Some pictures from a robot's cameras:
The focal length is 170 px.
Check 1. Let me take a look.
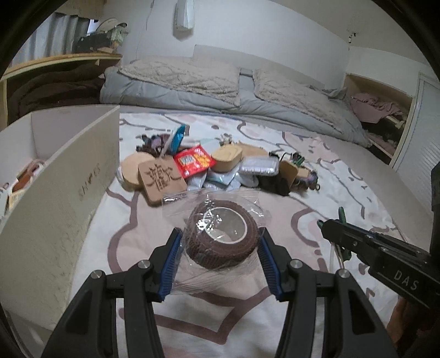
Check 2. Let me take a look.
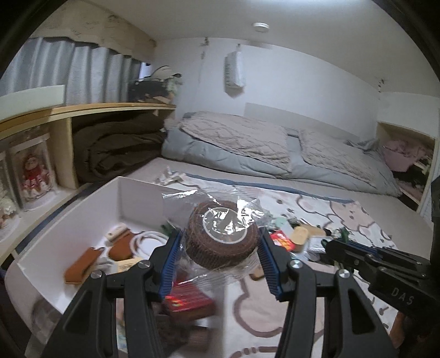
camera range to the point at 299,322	41 mm
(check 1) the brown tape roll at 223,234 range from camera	98 mm
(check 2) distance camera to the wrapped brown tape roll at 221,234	97 mm
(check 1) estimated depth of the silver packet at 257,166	298 mm
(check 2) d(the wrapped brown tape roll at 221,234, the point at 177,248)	28 mm
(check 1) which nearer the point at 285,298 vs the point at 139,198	The point at 285,298
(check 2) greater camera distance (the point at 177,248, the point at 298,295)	The point at 177,248
